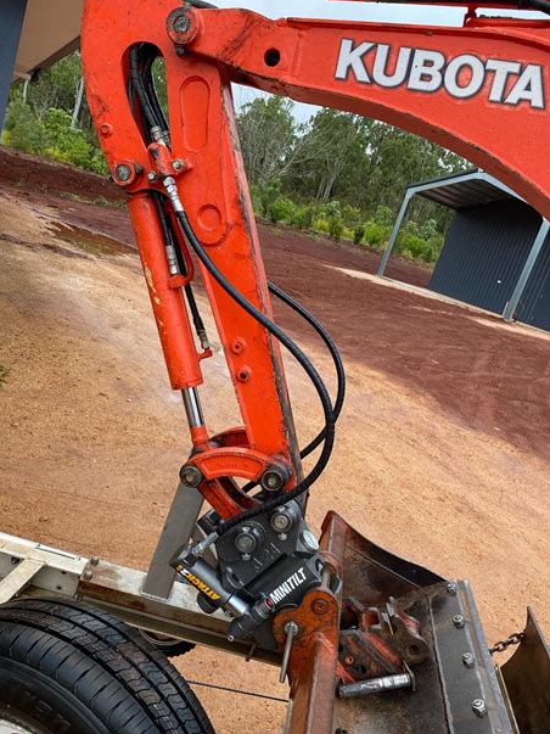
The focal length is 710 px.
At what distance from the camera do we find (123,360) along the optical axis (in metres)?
6.58

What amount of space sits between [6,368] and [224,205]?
13.1 ft

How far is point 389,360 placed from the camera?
1029 cm

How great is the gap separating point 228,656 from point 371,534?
1.82 m

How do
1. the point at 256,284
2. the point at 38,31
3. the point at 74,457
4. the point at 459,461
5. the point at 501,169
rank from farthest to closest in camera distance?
1. the point at 38,31
2. the point at 459,461
3. the point at 74,457
4. the point at 256,284
5. the point at 501,169

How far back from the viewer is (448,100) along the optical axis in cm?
178

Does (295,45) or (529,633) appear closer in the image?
(295,45)

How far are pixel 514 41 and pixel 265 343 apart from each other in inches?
39.9

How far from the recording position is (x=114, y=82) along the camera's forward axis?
2.09 m

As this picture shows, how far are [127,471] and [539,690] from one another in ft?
9.55

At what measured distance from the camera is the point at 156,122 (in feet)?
6.98

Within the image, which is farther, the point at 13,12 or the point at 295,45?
the point at 13,12

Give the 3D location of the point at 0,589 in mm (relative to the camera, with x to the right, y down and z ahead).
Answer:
(-882, 716, 2262)

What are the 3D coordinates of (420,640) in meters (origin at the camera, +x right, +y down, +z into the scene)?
(0.50, 0.95, 2.44)

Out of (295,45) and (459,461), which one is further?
(459,461)

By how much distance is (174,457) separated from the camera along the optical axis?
198 inches

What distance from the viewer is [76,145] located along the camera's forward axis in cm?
2922

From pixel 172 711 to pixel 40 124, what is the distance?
29.7 meters

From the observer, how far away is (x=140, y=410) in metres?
5.61

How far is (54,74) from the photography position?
40857 mm

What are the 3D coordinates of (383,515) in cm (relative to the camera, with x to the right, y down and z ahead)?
(81, 110, 524)

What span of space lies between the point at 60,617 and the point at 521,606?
11.5 ft

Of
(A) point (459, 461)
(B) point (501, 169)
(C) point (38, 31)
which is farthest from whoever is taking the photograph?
(C) point (38, 31)
